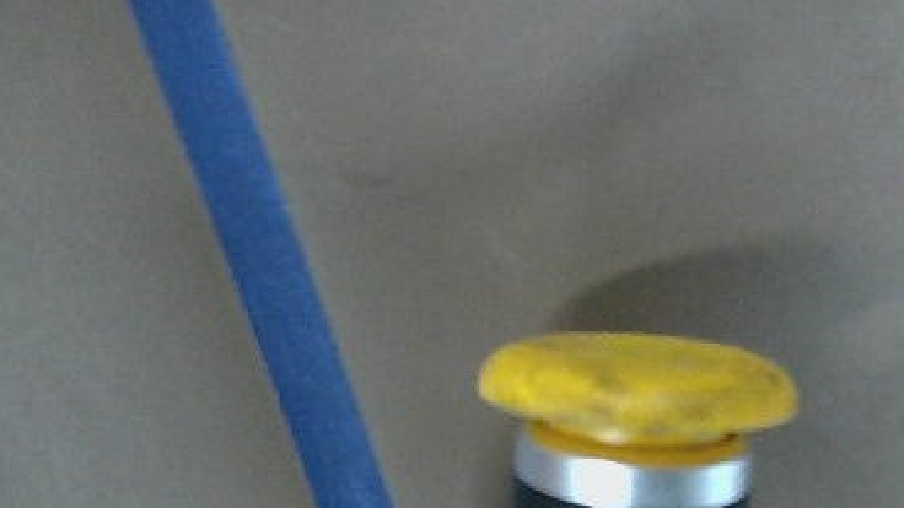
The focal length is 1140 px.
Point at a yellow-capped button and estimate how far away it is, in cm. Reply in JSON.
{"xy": [607, 388], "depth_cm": 13.5}
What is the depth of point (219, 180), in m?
0.151
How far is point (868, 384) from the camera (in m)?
0.168
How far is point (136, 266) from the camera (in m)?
0.152
